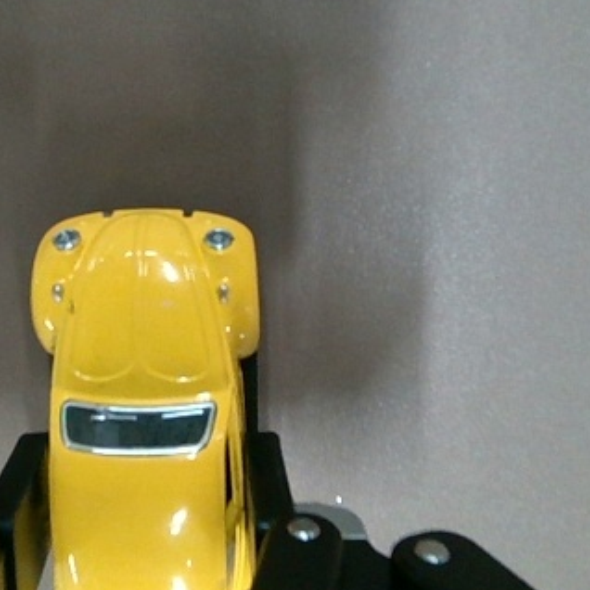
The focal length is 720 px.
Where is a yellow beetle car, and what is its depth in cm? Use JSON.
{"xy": [145, 294], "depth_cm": 13.6}
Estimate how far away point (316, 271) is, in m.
0.159
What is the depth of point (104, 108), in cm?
15.8
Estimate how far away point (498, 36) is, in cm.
14.8
